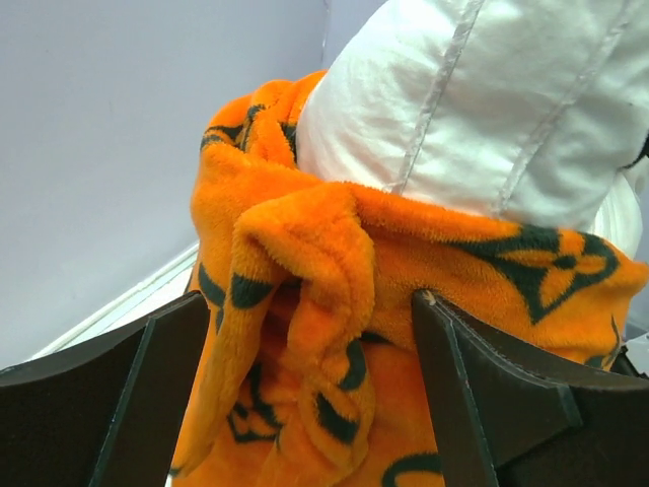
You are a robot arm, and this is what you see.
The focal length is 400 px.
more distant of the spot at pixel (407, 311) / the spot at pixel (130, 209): The spot at pixel (130, 209).
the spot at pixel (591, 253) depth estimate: 13.2 centimetres.
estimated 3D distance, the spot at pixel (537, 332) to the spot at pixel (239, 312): 10.1 centimetres.
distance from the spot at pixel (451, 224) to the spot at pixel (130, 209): 62.2 centimetres.
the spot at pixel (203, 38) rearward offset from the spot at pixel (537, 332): 46.7 centimetres.
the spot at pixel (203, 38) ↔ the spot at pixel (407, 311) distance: 61.8 centimetres.
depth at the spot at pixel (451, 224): 12.4 centimetres.
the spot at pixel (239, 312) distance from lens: 12.5 centimetres.
